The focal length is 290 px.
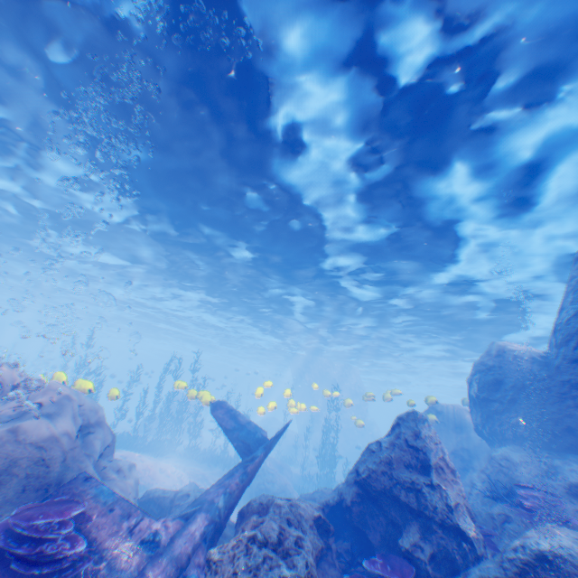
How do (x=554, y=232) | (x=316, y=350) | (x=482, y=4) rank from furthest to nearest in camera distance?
(x=316, y=350)
(x=554, y=232)
(x=482, y=4)

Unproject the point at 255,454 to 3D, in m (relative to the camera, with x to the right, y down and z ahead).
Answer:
(-1.03, 5.04, 8.80)

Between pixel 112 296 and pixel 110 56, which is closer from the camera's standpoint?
pixel 110 56

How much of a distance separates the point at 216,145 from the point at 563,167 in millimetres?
11214

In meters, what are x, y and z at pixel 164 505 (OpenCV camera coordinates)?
(-3.87, 6.75, 9.02)

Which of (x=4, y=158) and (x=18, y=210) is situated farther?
(x=18, y=210)

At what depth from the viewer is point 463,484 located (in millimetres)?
10656

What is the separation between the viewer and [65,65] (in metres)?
8.65

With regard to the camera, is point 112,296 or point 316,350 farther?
point 316,350

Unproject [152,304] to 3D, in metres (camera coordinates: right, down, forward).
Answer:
(-15.01, 1.73, 31.70)

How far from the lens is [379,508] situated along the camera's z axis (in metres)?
7.31

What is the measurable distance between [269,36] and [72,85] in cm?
676

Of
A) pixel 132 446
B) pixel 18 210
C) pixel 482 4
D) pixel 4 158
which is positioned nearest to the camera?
pixel 482 4

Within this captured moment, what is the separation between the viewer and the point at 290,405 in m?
16.4

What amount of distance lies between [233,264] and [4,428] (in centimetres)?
1380

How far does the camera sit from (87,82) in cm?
903

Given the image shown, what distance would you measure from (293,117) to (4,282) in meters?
42.0

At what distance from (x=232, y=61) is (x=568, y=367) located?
42.2ft

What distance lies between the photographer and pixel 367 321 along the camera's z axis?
2445cm

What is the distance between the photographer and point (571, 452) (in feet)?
27.8

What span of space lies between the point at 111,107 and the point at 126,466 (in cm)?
1155

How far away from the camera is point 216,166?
11328 millimetres

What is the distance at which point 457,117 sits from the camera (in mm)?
8062
